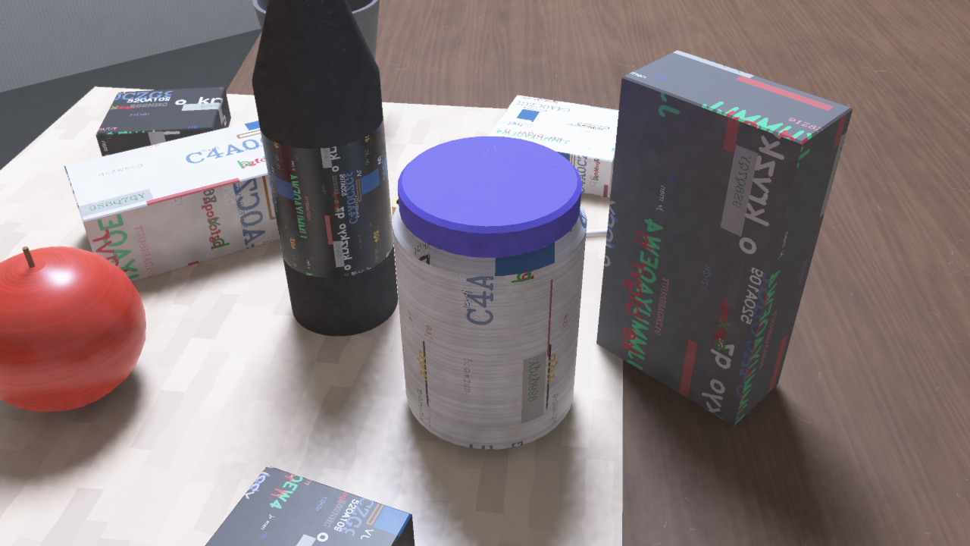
farthest of the spot at pixel (160, 208) and the box at (713, 226) - the spot at pixel (160, 208)
point-to-point distance the spot at pixel (757, 299)–the spot at pixel (946, 494) - 12.4 cm
depth reading for the jar at (489, 288) - 34.5 cm
